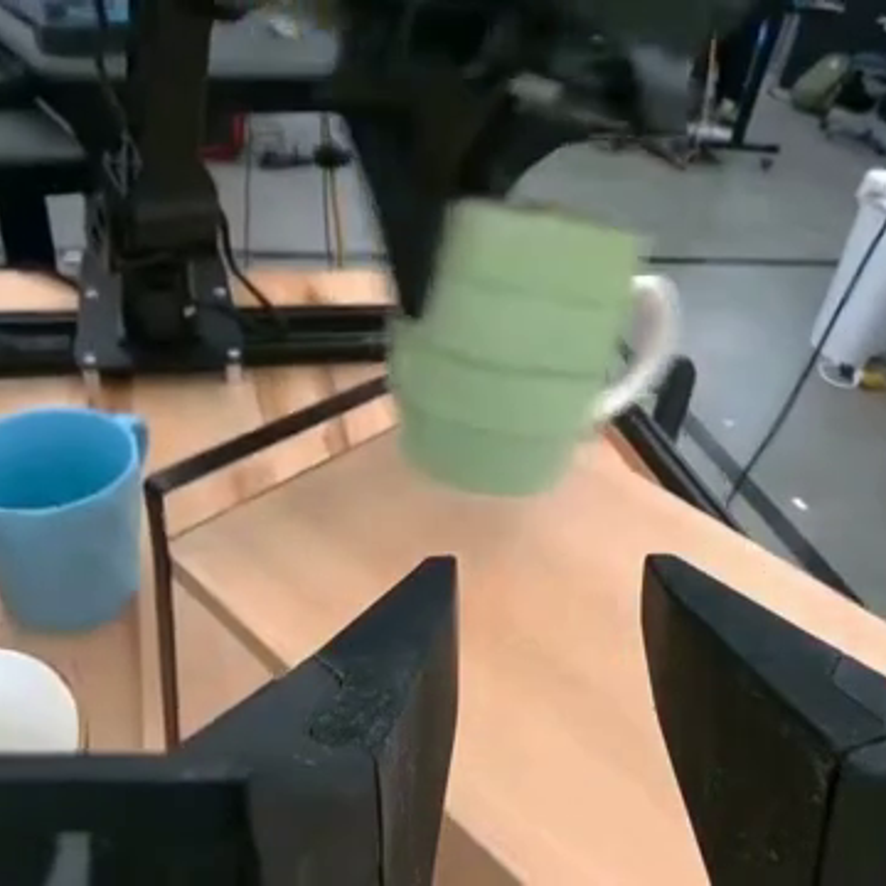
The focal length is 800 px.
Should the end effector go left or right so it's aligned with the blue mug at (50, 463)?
Left.
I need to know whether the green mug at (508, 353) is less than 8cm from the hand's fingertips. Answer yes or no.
No.
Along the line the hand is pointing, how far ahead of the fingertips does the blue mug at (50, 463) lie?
Roughly 31.9cm.
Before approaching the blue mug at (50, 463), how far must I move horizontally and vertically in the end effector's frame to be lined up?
Left 25.6cm and down 10.9cm.
